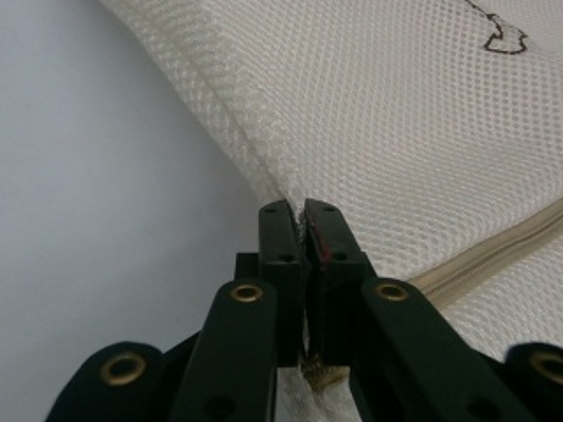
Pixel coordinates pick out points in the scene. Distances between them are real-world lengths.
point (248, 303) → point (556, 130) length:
7.6 inches
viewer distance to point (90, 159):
6.2 inches
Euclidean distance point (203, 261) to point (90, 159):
2.6 inches
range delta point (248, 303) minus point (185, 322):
-2.7 inches
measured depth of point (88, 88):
6.8 inches
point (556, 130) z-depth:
7.5 inches
